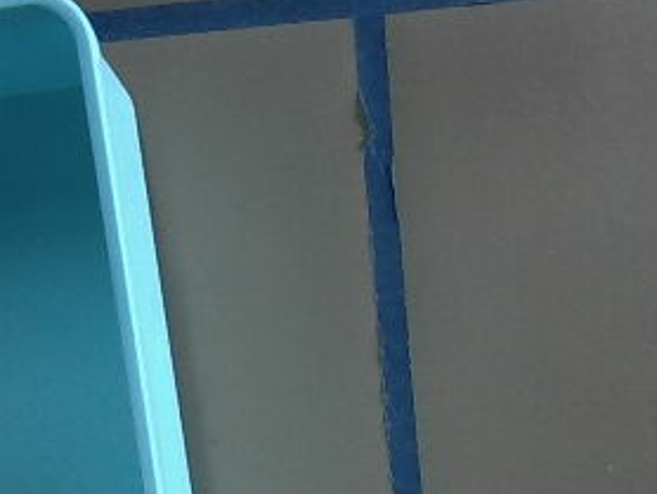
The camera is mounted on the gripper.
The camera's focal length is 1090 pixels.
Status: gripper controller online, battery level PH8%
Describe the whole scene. A greyish-brown surface is marked with blue tape, with one strip running along the top and another running down from it. The taped strip going down has a worn, torn edge near its upper part. On the left, part of a turquoise container with a lighter rim is in view.
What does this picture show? Part of a turquoise container sits on a plain greyish-brown surface marked with strips of blue tape.
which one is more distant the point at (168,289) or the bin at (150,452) the point at (168,289)
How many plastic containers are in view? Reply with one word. One
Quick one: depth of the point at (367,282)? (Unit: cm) 36.1 cm
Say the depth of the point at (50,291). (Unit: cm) 35.6 cm
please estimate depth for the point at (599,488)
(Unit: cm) 36.4 cm
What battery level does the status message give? PH8%
